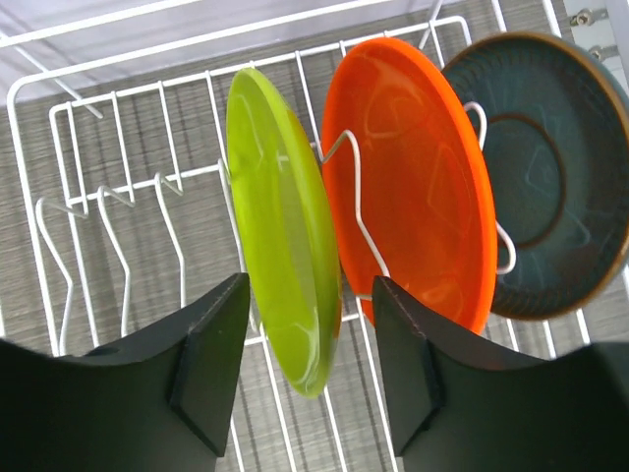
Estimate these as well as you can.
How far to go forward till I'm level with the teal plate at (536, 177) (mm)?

roughly 52 mm

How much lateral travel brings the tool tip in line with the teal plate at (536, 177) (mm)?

104 mm to the right

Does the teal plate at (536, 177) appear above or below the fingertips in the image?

above

